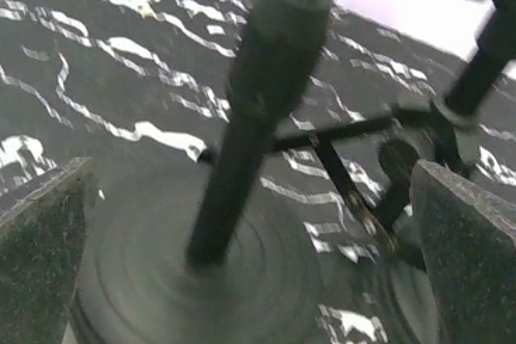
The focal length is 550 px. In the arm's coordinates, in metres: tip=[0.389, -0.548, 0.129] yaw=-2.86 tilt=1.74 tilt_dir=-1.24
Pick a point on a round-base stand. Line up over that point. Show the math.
Round-base stand: pixel (189, 336)
Spot straight below the gripper: (190, 334)
Offset right in the picture ≈ 0.000 m
Offset up in the picture ≈ 0.000 m
Picture right, in the arm's axes = (cos(yaw), sin(yaw)) = (cos(-2.86), sin(-2.86)) = (-0.961, -0.278)
Picture up, in the arm's axes = (-sin(yaw), cos(yaw)) = (0.278, -0.961)
Move = offset right * picture right + offset up * picture up = 0.000 * (-0.961, -0.278) + 0.000 * (0.278, -0.961) = (0.000, 0.000) m
Target = tip + move = (0.389, -0.548) + (0.000, 0.000) = (0.389, -0.548) m
Length of the move = sqrt(0.000^2 + 0.000^2) = 0.000 m
Lined up to begin with (within 0.02 m)? 0.000 < 0.02, so yes
